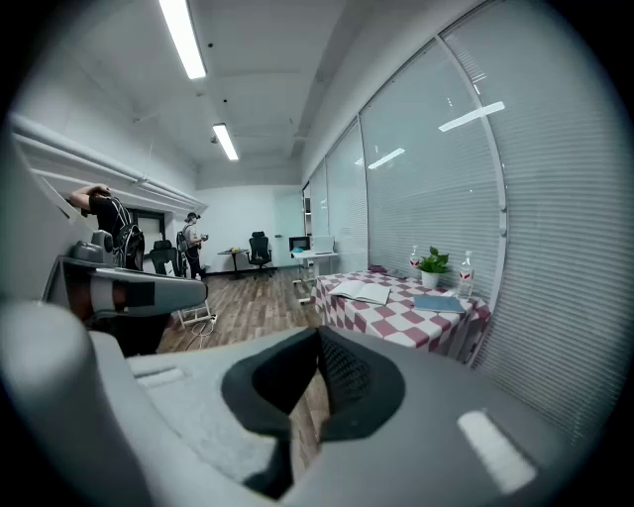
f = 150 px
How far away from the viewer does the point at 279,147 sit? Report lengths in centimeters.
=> About 345.8 cm
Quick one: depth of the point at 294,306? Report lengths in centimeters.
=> About 218.7 cm
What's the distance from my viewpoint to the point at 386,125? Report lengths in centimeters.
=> About 96.6 cm
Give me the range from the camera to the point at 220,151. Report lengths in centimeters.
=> About 305.5 cm
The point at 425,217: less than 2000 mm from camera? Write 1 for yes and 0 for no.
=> 1
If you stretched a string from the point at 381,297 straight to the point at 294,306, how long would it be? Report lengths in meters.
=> About 1.758 m
